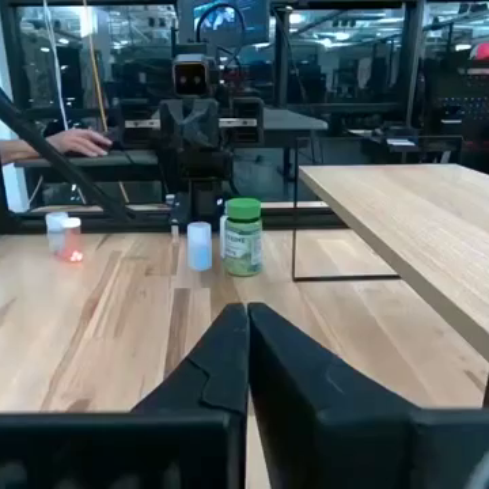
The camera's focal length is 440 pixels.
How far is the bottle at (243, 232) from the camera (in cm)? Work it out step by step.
Actual span ≈ 10.1 cm
Edge pixels: (243, 198), (243, 276)
Apparent span = 276 - 198 = 78 px
Distance from the camera = focal length · actual span / apparent span = 440 · 10.1 / 78 = 57.0 cm
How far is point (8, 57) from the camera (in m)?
3.574
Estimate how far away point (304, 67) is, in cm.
348.7
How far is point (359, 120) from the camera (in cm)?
348.2
